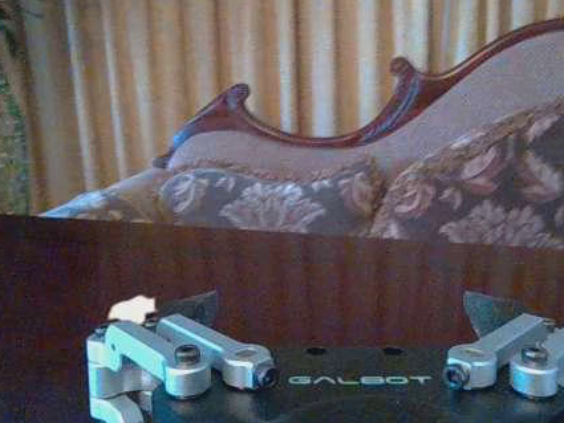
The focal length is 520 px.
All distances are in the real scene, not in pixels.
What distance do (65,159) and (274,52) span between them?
124.4 cm

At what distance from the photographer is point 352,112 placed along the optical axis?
2.25 m

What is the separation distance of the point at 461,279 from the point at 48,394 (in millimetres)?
330

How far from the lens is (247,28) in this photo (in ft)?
7.33

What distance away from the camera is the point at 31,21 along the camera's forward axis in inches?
99.87

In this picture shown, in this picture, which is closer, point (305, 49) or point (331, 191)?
point (331, 191)

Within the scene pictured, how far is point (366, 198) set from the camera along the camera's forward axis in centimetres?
152.9

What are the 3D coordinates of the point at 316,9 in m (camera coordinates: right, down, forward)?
(0.147, -0.850, 2.131)

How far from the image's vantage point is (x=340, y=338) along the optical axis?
14.74 inches

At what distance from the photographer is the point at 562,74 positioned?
1.42 meters

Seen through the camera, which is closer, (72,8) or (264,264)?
(264,264)

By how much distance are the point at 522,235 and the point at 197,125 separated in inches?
45.17

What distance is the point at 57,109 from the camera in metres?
2.64

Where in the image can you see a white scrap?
(136, 306)

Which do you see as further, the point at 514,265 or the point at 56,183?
the point at 56,183

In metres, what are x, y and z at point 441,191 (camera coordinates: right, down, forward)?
(0.437, -0.055, 1.394)

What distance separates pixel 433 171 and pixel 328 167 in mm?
359

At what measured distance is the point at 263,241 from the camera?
56.5cm
